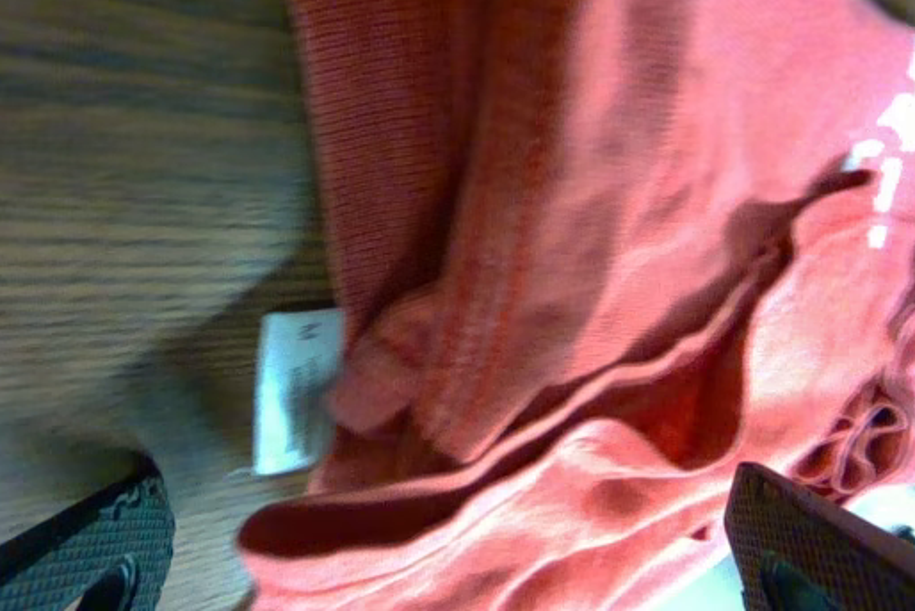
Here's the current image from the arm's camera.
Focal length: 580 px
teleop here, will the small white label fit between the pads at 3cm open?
Yes

